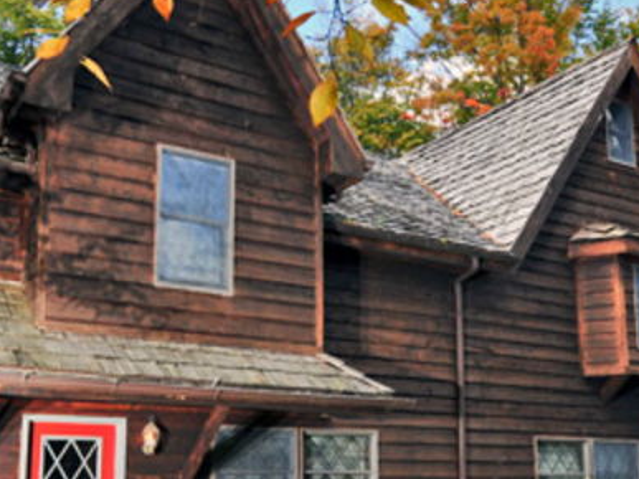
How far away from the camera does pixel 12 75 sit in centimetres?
902

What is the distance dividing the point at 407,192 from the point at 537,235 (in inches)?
96.7

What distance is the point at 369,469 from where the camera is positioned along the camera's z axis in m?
11.4

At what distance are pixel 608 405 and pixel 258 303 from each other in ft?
22.5

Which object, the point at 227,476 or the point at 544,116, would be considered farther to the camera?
the point at 544,116

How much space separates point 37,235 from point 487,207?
782 centimetres

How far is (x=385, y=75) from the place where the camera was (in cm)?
2888

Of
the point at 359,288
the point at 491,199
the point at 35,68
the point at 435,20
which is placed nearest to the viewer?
the point at 35,68

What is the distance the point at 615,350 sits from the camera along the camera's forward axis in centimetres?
1353

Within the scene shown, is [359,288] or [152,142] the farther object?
[359,288]

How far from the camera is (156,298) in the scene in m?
9.63

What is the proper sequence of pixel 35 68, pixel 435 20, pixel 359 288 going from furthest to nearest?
pixel 435 20, pixel 359 288, pixel 35 68

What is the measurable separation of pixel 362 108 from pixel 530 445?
16.3 meters

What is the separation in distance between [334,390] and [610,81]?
331 inches

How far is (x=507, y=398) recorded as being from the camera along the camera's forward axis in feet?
42.4

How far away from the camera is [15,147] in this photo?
32.0 ft

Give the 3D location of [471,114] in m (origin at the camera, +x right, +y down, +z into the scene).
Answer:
(4.56, -3.71, 26.57)

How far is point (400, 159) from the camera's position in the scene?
62.0ft

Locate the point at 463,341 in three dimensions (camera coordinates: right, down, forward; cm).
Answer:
(210, 150, 1265)

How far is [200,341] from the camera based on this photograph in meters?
9.81

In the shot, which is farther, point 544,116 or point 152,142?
point 544,116

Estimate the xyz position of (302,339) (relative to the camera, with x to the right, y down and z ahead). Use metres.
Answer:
(-0.21, 1.24, 10.62)

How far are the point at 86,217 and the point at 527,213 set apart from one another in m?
6.92
